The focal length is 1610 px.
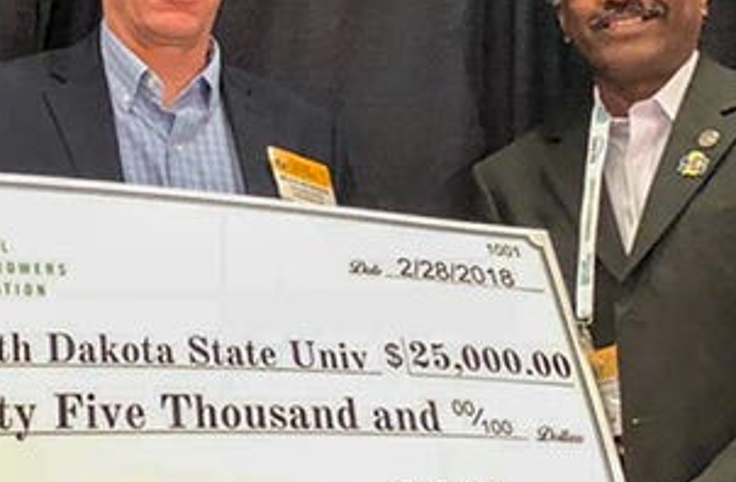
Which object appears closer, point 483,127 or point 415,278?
point 415,278

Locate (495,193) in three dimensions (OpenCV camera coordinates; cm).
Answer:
(23, -9, 300)

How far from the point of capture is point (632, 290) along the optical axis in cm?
273

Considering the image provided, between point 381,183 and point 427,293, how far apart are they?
669 mm

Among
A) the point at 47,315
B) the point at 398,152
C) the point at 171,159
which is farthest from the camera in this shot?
the point at 398,152

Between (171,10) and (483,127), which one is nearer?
(171,10)

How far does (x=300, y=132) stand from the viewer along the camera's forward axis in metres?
2.83

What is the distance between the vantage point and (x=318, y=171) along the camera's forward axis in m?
2.79

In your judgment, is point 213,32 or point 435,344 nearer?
point 435,344

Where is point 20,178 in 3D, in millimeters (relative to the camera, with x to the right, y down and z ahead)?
(-508, -91, 2319)

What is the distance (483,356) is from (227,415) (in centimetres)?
45

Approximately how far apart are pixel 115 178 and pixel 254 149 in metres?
0.27

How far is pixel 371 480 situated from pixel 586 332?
548 mm

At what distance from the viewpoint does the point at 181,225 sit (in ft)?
7.91

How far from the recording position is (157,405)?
91.3 inches

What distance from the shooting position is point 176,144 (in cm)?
271

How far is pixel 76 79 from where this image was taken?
266 cm

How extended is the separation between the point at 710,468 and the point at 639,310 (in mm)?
280

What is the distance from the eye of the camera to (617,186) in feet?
9.44

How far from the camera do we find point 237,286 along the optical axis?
2427 mm

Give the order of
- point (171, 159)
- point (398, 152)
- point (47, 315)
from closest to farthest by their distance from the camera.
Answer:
point (47, 315)
point (171, 159)
point (398, 152)

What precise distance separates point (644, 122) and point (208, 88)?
77 cm

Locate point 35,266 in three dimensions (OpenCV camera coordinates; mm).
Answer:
(-481, 38, 2299)
